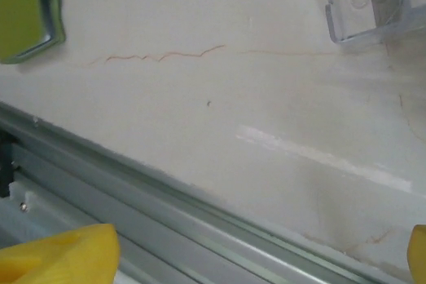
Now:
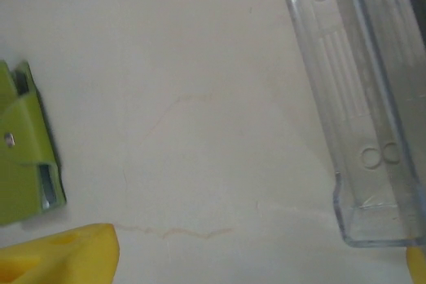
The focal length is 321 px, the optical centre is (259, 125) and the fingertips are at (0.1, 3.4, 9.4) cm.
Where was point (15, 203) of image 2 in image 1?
[15, 35]
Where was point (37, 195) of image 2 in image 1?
[38, 24]
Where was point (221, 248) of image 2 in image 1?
[213, 65]
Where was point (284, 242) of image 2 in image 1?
[272, 53]
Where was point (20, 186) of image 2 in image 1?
[21, 17]
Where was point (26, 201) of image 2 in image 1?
[26, 33]
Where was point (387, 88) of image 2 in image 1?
out of view
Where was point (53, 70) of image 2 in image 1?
out of view
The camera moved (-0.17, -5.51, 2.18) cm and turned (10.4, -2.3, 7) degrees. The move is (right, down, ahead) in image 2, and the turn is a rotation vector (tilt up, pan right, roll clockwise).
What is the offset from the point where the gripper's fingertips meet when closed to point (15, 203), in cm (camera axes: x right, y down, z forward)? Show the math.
Same point in image 1: (15, 35)
Lens distortion: small
Without the rotation = (15, 35) rotated by (-10.4, 2.3, -7) degrees = (35, 125)
Disparity in y = 125 - 203 = -78 px
Pixels from centre = 125 - 125 = 0 px
Depth = (focal length * move down - pixels from centre * move ahead) / disparity = (321 * (-5.51) - 0 * 2.18) / (-78) = (-1768.71 - 0) / (-78) = -1768.71 / (-78) = 22.7 cm
Right of the camera ≈ -17.5 cm
Down from the camera ≈ 5.6 cm
Offset = (right, down, depth) - fingertips = (-17.5, 5.6, 22.7) - (0.1, 3.4, 9.4) = (-17.6, 2.2, 13.3) cm
Would closing now pinch that exact spot? no
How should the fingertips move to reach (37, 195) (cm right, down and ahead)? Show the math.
Same point in image 1: (38, 24)
Lens distortion: small
Without the rotation = (38, 24) rotated by (-10.4, 2.3, -7) degrees = (56, 112)
Disparity in y = 112 - 195 = -83 px
Pixels from centre = 112 - 125 = -13 px
Depth = (focal length * move down - pixels from centre * move ahead) / disparity = (321 * (-5.51) - (-13) * 2.18) / (-83) = (-1768.71 - (-28.34)) / (-83) = -1740.37 / (-83) = 21.0 cm
Right of the camera ≈ -14.7 cm
Down from the camera ≈ 4.6 cm
Offset = (right, down, depth) - fingertips = (-14.7, 4.6, 21.0) - (0.1, 3.4, 9.4) = (-14.8, 1.2, 11.6) cm
Would closing now pinch that exact spot? no
